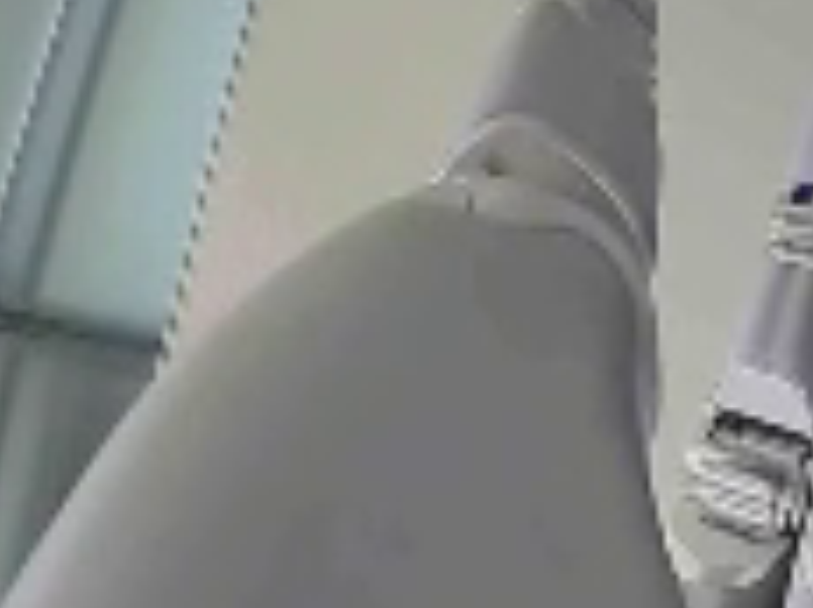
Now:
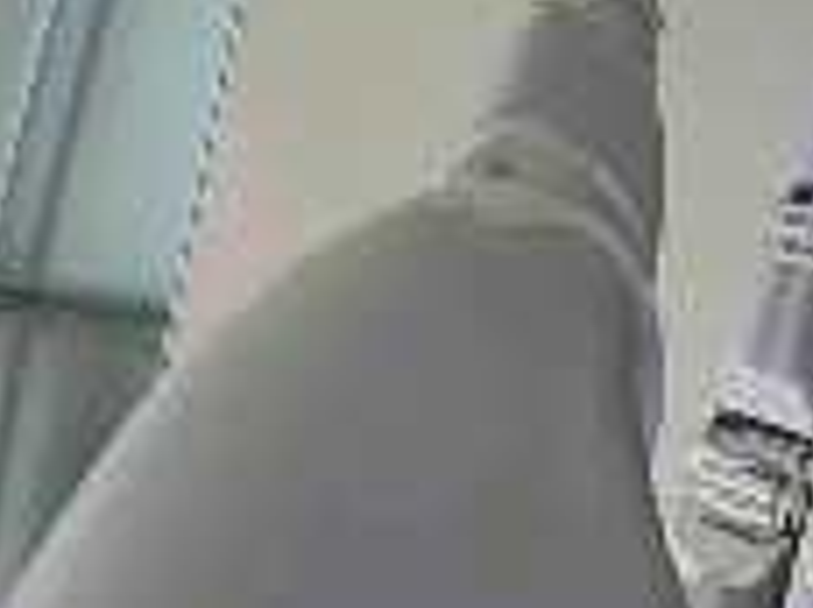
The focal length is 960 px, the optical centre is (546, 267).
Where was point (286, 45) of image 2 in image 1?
[287, 84]
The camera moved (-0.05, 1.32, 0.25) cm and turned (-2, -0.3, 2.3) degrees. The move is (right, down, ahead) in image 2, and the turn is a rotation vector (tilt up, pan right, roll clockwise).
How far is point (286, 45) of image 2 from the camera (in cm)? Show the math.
In image 1: (287, 84)
Lens distortion: too large to triangulate
Depth ≈ 140.5 cm
